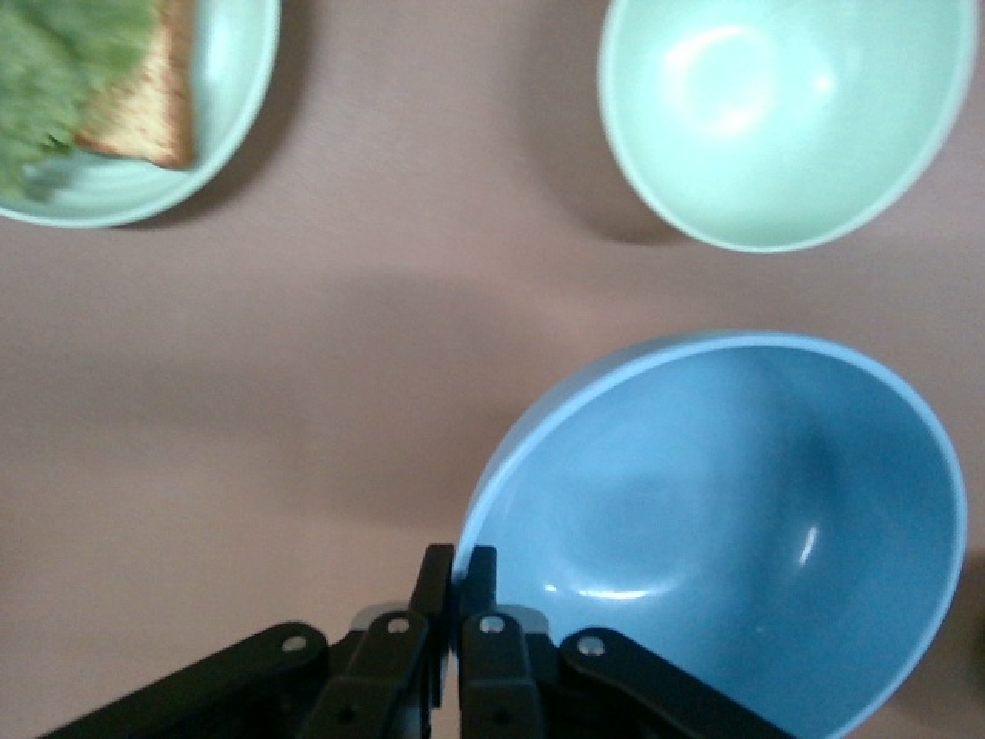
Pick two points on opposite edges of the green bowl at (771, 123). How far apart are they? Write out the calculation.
Physical span: about 13.3 cm
Opposite edges: (605, 126), (951, 126)
Span in pixels = 951 - 605 = 346 px
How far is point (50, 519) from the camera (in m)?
0.34
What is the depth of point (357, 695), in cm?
9.1
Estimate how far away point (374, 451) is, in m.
0.32
